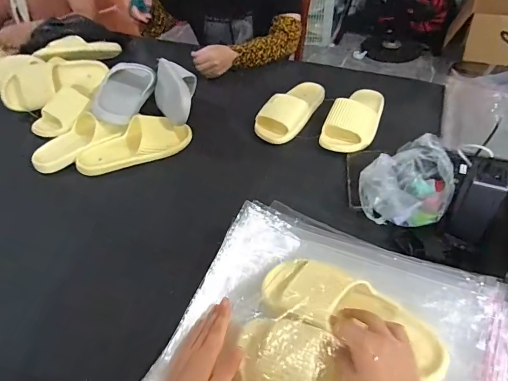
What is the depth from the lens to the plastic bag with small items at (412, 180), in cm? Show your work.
Opposite edges: (358, 180), (454, 180)
Real size across the view ≈ 16.2 cm
Size in pixels = 454 − 358 = 96 px
Focal length ≈ 370 px
Distance from the camera = focal length × real size / size in pixels = 370 × 16.2 / 96 = 62.4 cm
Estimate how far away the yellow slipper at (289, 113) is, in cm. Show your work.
Opposite edges: (312, 82), (266, 142)
Real size across the view ≈ 17.5 cm
Size in pixels = √((312 − 266)² + (142 − 82)²) = 76 px
Distance from the camera = focal length × real size / size in pixels = 370 × 17.5 / 76 = 85.2 cm
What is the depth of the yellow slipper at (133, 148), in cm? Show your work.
Opposite edges: (75, 158), (190, 128)
Real size across the view ≈ 25.2 cm
Size in pixels = √((190 − 75)² + (158 − 128)²) = 119 px
Distance from the camera = focal length × real size / size in pixels = 370 × 25.2 / 119 = 78.4 cm
